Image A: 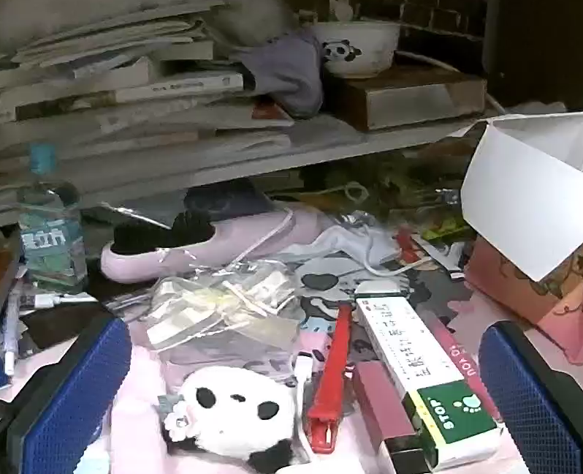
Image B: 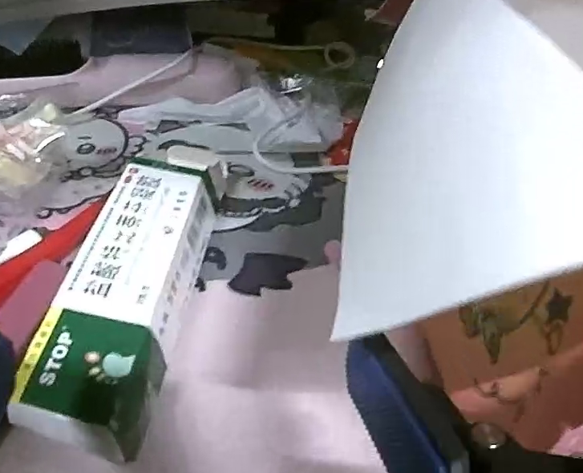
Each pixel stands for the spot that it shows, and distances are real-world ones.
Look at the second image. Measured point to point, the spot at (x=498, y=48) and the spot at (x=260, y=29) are 31.7 cm apart.
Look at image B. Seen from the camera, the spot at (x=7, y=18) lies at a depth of 27.6 cm.
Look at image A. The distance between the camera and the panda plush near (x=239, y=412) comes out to 20.0 cm.
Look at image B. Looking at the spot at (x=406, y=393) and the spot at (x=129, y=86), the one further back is the spot at (x=129, y=86).
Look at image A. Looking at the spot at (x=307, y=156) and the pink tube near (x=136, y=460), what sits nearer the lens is the pink tube near (x=136, y=460).
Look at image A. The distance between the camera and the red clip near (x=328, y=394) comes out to 23.0 cm.
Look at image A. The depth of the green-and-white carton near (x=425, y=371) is 23.3 cm.
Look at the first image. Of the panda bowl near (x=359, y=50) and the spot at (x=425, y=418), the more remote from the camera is the panda bowl near (x=359, y=50).
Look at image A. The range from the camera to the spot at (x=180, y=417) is 19.8 cm.
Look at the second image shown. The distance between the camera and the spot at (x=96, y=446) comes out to 13.3 cm.
